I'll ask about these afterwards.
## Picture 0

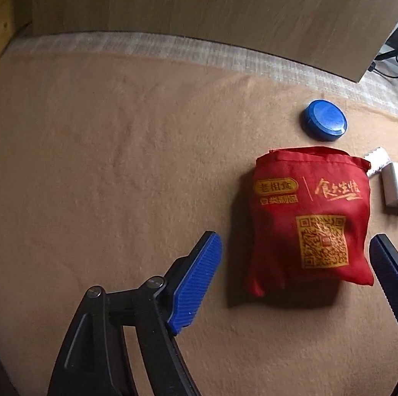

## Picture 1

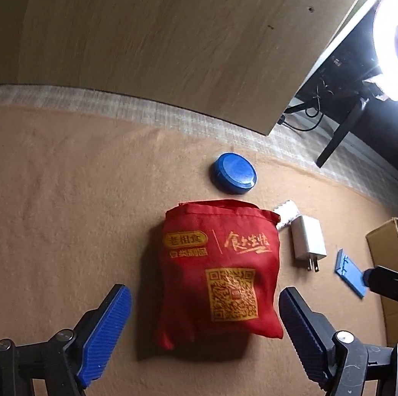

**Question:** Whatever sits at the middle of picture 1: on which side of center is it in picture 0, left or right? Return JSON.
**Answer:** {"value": "right"}

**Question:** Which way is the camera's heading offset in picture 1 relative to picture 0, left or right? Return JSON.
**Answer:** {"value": "right"}

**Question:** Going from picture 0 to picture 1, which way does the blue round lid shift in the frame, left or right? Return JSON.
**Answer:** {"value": "left"}

